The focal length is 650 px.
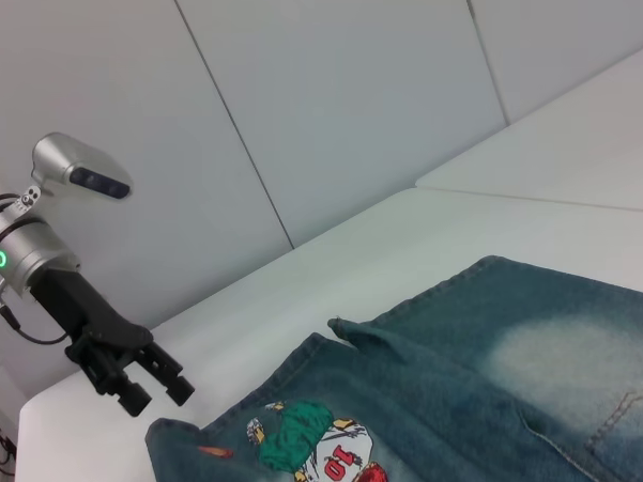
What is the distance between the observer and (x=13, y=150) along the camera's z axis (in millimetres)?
771

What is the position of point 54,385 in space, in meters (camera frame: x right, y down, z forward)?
(-0.336, 0.181, 0.822)

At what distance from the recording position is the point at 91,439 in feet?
2.085

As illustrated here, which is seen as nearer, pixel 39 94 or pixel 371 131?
pixel 39 94

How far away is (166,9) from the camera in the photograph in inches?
31.51

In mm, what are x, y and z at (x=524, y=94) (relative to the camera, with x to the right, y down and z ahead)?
(316, -228, 1014)

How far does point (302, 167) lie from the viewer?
0.909 metres

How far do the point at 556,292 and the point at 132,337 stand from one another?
1.143 feet

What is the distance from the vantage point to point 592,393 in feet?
1.303

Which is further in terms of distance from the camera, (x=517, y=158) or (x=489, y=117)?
(x=489, y=117)

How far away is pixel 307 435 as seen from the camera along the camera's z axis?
47.4cm

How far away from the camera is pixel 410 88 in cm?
94.3

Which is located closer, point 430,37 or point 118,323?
point 118,323

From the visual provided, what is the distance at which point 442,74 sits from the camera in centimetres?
95.6

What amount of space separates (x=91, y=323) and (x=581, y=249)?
1.377 feet

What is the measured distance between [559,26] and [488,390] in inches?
31.31

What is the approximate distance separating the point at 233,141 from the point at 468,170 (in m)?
0.325

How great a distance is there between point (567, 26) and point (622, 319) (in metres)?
0.711

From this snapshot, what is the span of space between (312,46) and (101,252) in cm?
39.1

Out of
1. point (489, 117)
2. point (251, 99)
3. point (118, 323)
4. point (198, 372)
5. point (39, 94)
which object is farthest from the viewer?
point (489, 117)

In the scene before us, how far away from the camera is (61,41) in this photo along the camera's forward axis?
0.765 meters

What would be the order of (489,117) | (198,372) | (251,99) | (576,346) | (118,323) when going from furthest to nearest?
1. (489,117)
2. (251,99)
3. (198,372)
4. (118,323)
5. (576,346)

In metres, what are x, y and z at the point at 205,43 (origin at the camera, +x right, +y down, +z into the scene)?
(-0.147, -0.252, 0.827)
